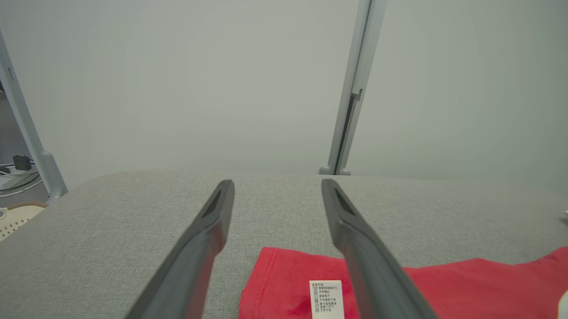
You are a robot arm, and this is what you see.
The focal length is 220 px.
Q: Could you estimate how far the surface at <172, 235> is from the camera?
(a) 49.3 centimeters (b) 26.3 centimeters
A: (b) 26.3 centimeters
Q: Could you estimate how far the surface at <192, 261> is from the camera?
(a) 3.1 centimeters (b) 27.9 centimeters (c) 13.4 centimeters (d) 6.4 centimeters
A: (d) 6.4 centimeters
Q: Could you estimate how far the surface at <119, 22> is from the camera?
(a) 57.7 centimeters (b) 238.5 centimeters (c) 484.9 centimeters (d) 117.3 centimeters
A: (a) 57.7 centimeters
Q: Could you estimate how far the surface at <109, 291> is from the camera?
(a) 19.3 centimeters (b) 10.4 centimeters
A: (a) 19.3 centimeters
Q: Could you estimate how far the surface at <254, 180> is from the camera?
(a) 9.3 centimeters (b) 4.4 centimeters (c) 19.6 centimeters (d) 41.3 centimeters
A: (d) 41.3 centimeters
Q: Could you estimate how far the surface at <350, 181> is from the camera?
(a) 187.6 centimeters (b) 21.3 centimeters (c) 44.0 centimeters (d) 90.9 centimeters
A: (c) 44.0 centimeters
